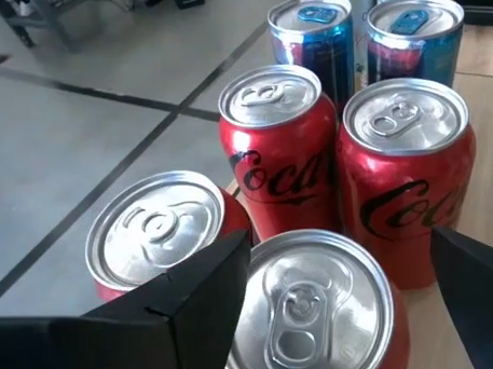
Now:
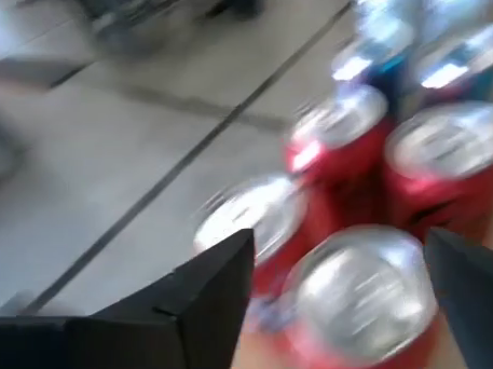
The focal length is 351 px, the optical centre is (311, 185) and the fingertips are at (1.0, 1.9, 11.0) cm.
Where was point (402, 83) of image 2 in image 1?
[350, 58]
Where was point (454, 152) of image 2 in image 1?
[418, 123]
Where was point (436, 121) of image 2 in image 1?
[394, 88]
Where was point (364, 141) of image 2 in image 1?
[312, 116]
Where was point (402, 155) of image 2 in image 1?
[362, 129]
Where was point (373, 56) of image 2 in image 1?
[319, 20]
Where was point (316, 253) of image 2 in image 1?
[256, 254]
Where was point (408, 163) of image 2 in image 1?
[368, 137]
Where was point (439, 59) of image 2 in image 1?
[390, 23]
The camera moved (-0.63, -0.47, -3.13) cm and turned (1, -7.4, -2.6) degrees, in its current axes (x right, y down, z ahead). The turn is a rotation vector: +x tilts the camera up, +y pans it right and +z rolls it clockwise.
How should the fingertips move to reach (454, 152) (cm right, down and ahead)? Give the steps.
Same point in image 1: (418, 123)
Lens distortion: small
With the camera's turn undone = (418, 123) rotated by (-1, 7.4, 2.6) degrees = (472, 133)
Parallax in y = 133 - 152 = -19 px
Pixels from centre = 133 - 185 = -52 px
Depth = (focal length · move down - pixels from centre · move ahead) / parallax = (351 · (-0.47) - (-52) · (-3.13)) / (-19) = (-164.97 - 162.76) / (-19) = -327.73 / (-19) = 17.2 cm
Right of the camera = (x - centre x) · depth / focal length = (454 - 311) · 17.2 / 351 = 7.0 cm
Down from the camera = (y - centre y) · depth / focal length = (152 - 185) · 17.2 / 351 = -1.6 cm
From the fingertips = (right, down, depth) - fingertips = (7.0, -1.6, 17.2) - (1.0, 1.9, 11.0) = (6.0, -3.5, 6.2) cm
Between the fingers? no
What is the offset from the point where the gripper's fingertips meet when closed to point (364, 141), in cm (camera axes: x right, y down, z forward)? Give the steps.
Same point in image 1: (312, 116)
Lens distortion: small
With the camera's turn undone = (312, 116) rotated by (-1, 7.4, 2.6) degrees = (361, 123)
Parallax in y = 123 - 141 = -18 px
Pixels from centre = 123 - 185 = -62 px
Depth = (focal length · move down - pixels from centre · move ahead) / parallax = (351 · (-0.47) - (-62) · (-3.13)) / (-18) = (-164.97 - 194.06) / (-18) = -359.03 / (-18) = 19.9 cm
Right of the camera = (x - centre x) · depth / focal length = (364 - 311) · 19.9 / 351 = 3.0 cm
Down from the camera = (y - centre y) · depth / focal length = (141 - 185) · 19.9 / 351 = -2.5 cm
From the fingertips = (right, down, depth) - fingertips = (3.0, -2.5, 19.9) - (1.0, 1.9, 11.0) = (2.0, -4.4, 8.9) cm
Between the fingers? no
